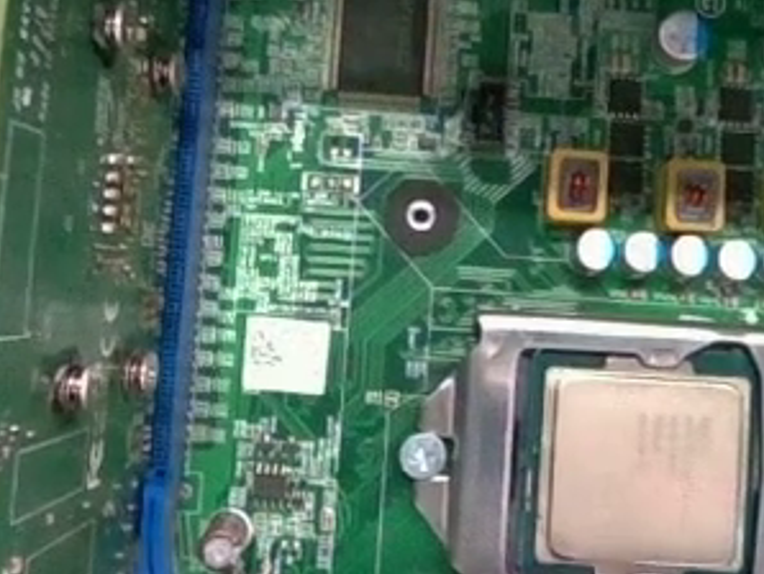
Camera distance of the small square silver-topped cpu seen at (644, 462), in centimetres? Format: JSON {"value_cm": 15.8}
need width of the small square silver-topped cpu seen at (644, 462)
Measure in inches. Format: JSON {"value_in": 1.2}
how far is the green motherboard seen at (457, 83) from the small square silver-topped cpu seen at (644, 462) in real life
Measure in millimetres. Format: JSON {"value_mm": 67}
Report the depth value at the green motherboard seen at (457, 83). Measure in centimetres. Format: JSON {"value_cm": 16.5}
